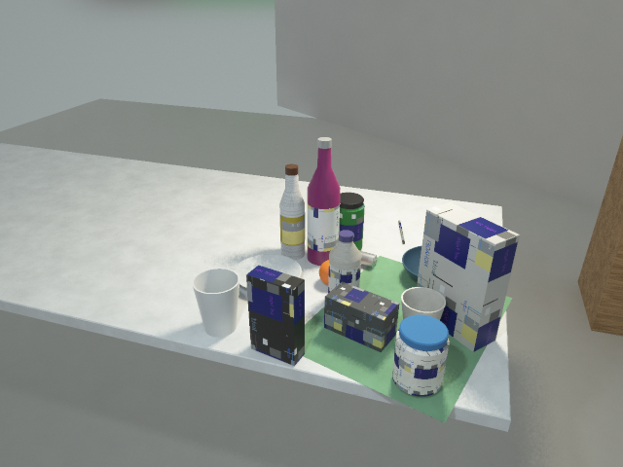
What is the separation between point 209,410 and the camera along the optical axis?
1.91m

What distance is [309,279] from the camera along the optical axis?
113.9cm

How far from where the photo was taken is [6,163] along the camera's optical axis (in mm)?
1796

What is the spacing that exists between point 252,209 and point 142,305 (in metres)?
0.51

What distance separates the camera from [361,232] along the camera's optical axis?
1.22 metres

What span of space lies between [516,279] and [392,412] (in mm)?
1225

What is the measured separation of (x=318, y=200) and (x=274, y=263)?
0.19 m

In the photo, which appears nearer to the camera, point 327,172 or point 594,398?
point 327,172

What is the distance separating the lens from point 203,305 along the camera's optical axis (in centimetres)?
91.8

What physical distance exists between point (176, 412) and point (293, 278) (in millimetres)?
1307

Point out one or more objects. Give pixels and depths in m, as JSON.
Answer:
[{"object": "bottle", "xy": [345, 262], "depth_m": 0.987}, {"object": "jar", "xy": [421, 355], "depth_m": 0.782}, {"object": "box", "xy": [467, 270], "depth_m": 0.885}]

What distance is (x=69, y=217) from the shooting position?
4.644 ft

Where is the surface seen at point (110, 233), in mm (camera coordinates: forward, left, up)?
(1329, 537, -1)

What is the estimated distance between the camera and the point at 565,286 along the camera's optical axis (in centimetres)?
266.1

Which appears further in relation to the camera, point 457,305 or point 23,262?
point 23,262

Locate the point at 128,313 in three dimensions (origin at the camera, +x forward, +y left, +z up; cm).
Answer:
(102.4, 37.7, -16.5)

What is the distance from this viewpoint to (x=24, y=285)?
1112mm

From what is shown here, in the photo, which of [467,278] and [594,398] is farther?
[594,398]
